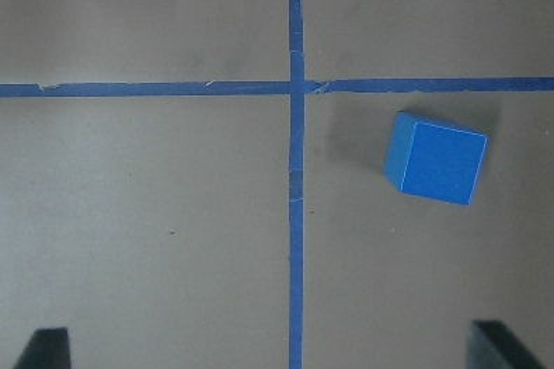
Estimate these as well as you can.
1. Does the blue block seen at (435, 156) exceed the width that fits between gripper fingers opened to 12 centimetres?
A: No
B: Yes
A: No
2. In this wrist photo, which way must the blue block seen at (435, 156) be shifted sideways to sit at the horizontal centre?
A: right
B: left
B: left
